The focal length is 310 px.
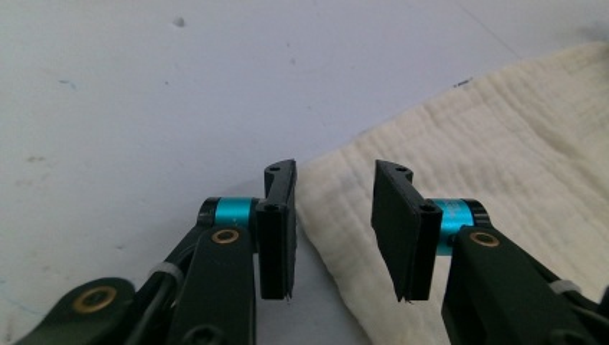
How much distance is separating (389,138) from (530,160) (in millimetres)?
83

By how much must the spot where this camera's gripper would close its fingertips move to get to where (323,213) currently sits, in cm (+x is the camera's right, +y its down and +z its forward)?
(-0.3, 0.9, 0.8)

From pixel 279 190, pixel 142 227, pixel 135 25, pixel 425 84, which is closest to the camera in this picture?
pixel 279 190

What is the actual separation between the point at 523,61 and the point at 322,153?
175 mm

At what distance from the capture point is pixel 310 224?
0.117 meters

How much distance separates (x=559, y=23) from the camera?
0.824 feet

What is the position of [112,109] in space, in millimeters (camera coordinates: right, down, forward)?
(-75, -24, 121)

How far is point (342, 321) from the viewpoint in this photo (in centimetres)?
10.3

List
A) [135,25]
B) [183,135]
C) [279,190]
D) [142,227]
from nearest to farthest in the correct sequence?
[279,190]
[142,227]
[183,135]
[135,25]

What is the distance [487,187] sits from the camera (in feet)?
0.482

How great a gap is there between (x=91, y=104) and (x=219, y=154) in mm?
53

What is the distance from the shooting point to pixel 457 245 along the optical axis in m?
0.069

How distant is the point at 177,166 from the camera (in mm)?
116

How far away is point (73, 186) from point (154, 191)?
2.6 cm

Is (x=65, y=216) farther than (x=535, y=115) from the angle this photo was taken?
No

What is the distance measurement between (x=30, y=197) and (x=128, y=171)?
2.9 centimetres

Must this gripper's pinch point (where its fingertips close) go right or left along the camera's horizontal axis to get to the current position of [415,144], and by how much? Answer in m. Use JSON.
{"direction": "right", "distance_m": 0.043}

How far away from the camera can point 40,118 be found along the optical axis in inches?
4.45

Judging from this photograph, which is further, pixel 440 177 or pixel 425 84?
pixel 425 84

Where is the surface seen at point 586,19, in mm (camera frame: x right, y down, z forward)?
(245, -131, 267)

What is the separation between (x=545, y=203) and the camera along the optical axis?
151 mm

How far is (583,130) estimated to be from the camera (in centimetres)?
18.9

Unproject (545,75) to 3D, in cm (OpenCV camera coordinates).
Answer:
(16.3, -6.5, 20.8)

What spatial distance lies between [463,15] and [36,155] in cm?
26.1

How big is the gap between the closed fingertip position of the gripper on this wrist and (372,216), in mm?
19

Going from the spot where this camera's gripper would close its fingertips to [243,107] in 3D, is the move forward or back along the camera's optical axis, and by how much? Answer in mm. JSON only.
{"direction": "forward", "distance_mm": 24}

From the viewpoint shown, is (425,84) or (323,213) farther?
(425,84)
